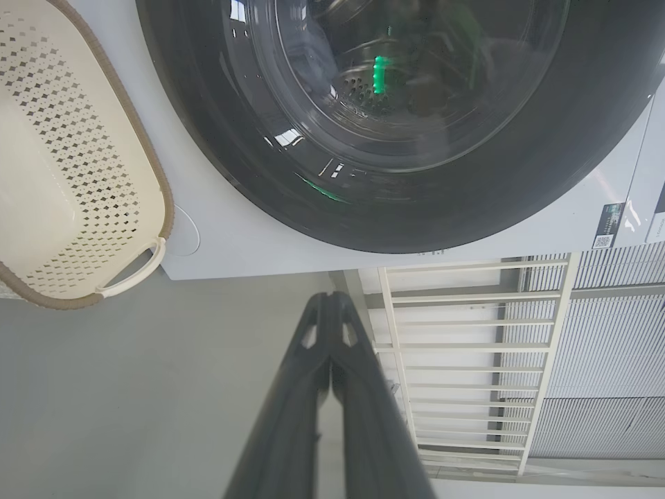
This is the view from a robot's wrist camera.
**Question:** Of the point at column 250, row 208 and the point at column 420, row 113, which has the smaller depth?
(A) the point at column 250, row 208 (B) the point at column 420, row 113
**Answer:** B

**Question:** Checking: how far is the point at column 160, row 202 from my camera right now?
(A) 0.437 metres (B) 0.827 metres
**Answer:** A

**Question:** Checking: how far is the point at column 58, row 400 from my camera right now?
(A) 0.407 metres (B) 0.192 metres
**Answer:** A

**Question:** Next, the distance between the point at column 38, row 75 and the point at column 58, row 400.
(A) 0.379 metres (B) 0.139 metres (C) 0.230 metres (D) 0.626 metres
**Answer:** A

